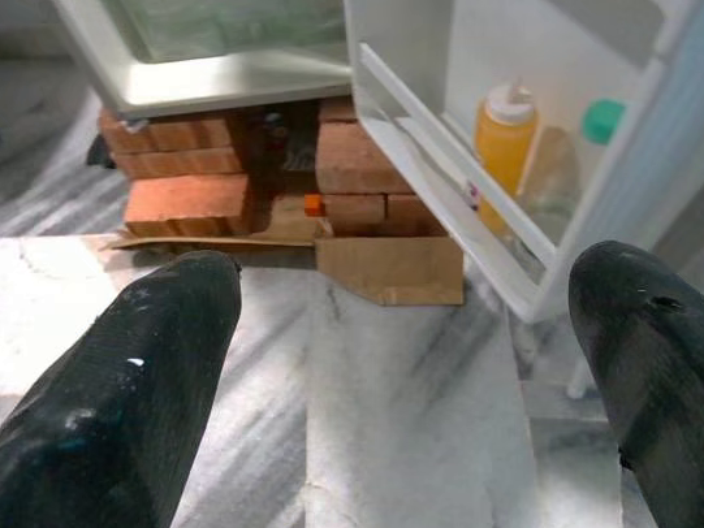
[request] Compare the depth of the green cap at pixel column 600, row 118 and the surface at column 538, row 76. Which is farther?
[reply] Farther: the surface at column 538, row 76
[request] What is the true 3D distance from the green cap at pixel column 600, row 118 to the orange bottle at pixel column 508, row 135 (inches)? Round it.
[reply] About 3 in apart.
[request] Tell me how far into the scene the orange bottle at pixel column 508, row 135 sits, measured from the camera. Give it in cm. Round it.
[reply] About 43 cm from the camera.
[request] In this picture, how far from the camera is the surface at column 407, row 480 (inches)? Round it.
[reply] The camera is 29 in from the surface at column 407, row 480.
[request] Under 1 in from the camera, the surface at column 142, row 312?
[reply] no
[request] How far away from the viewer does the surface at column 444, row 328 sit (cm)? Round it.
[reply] That's 82 cm.
